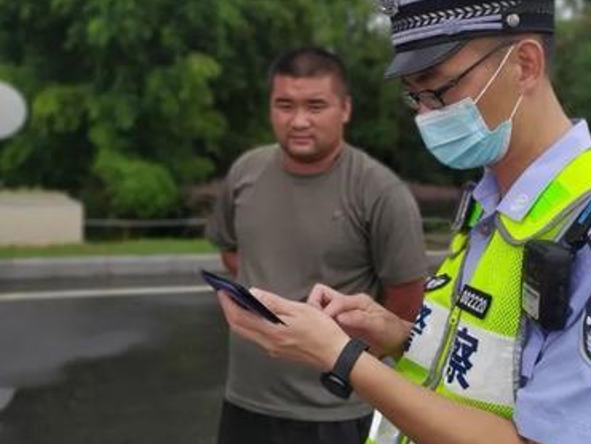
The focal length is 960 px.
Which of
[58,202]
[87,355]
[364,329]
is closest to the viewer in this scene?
[364,329]

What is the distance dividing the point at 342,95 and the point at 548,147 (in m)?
1.42

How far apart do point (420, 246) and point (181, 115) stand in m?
11.7

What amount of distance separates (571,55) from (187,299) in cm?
1111

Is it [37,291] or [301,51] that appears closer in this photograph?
[301,51]

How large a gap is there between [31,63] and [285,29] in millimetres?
3984

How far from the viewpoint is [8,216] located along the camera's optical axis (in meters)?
11.0

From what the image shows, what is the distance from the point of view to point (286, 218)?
2739 millimetres

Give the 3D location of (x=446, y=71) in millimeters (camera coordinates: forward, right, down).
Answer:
(1515, 240, -240)

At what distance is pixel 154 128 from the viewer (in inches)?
560

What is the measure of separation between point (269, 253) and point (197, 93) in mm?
11120

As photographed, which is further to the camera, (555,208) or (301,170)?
(301,170)

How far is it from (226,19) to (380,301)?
11.3 m

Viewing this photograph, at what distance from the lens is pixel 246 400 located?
2690 millimetres

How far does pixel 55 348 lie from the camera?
6.86 m

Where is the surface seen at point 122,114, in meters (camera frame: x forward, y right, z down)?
(13.50, -2.44, -1.52)

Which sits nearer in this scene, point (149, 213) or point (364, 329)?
point (364, 329)

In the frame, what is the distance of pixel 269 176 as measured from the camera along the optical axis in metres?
2.84

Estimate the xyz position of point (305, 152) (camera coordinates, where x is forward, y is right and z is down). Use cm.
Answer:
(275, 3, -20)

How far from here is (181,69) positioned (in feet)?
43.8

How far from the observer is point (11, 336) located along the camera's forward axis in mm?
7166

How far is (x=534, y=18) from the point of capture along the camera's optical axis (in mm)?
1476

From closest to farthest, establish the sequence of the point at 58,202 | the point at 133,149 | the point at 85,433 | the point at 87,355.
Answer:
the point at 85,433 → the point at 87,355 → the point at 58,202 → the point at 133,149
